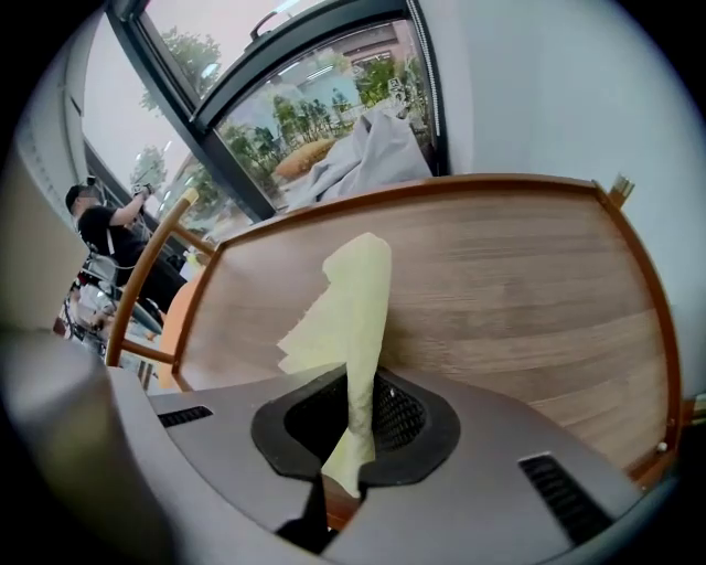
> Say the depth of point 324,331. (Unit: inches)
Approximately 5.2 inches.
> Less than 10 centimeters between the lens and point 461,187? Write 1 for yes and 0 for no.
0
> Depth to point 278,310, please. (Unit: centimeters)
Approximately 16.1 centimeters.
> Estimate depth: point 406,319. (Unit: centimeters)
Approximately 11.4 centimeters.
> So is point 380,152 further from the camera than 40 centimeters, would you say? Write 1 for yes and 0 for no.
0
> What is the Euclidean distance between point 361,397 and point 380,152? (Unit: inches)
Approximately 15.4 inches.
